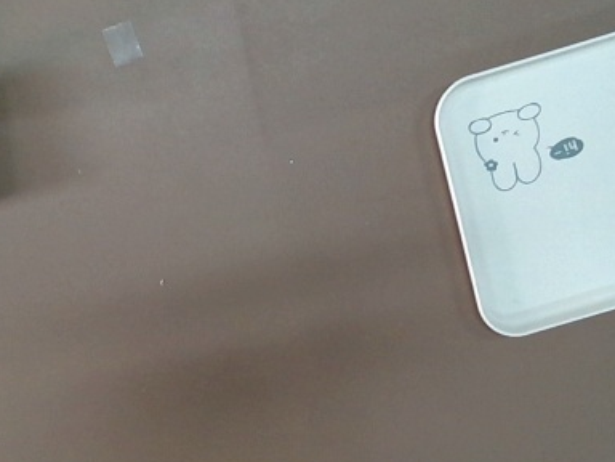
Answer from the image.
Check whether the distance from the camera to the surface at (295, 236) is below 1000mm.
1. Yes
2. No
1.
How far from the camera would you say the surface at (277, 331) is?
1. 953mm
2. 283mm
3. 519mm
3.
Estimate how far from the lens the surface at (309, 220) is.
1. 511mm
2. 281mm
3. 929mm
1.
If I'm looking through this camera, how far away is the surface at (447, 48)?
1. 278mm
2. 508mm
2.
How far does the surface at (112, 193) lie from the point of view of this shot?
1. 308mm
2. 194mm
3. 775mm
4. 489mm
4.
